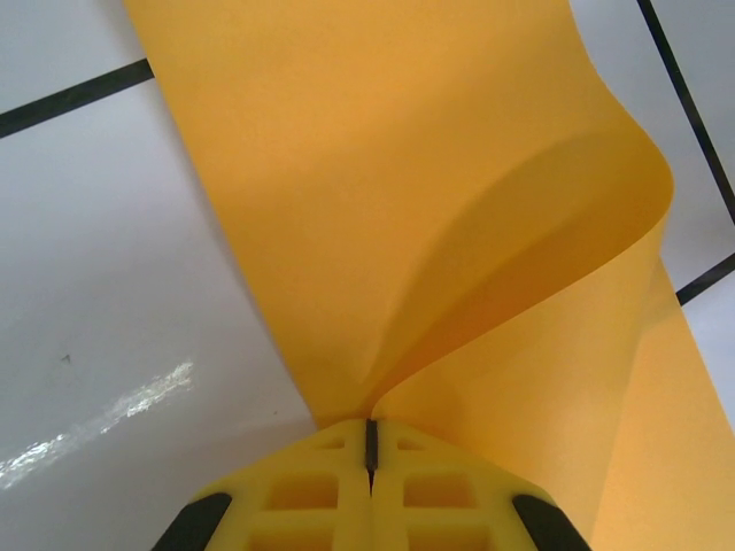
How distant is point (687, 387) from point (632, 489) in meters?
0.029

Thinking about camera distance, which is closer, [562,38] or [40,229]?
[40,229]

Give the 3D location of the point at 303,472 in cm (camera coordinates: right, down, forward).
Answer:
(-0.9, 3.0, 7.0)

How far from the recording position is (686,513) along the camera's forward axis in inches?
4.46

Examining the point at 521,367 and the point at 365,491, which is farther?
the point at 521,367

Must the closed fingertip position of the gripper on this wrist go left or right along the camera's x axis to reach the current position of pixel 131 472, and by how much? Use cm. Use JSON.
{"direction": "left", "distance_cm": 4.6}

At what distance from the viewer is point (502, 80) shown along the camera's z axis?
4.01 inches

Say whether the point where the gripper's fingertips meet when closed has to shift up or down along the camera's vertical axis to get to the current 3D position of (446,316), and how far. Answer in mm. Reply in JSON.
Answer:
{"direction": "up", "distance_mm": 26}

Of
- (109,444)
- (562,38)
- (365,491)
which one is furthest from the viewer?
(562,38)

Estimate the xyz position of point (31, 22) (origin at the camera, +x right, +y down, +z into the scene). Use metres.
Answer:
(-0.061, -0.047, 0.083)

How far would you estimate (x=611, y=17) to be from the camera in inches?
4.40

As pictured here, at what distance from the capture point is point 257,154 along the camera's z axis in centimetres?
9.0

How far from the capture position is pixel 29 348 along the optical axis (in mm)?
82

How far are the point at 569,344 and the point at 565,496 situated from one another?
0.035 meters

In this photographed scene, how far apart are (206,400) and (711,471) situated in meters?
0.125

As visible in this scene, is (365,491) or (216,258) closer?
(365,491)

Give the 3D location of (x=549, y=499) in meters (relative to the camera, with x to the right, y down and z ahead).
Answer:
(0.025, 0.030, 0.061)

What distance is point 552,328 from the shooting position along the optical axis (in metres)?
0.101

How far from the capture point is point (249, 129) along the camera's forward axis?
89mm

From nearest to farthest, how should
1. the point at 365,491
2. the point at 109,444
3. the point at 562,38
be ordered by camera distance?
the point at 365,491 → the point at 109,444 → the point at 562,38

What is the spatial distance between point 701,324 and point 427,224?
0.080 m

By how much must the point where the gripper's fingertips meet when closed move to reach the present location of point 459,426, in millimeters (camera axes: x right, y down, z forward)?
(19, -3, 3)

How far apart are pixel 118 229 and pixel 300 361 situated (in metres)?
0.043

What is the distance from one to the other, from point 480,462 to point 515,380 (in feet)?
0.102

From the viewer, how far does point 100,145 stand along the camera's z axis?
85 millimetres

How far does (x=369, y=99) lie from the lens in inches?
3.73

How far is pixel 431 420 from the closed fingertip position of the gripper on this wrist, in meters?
0.013
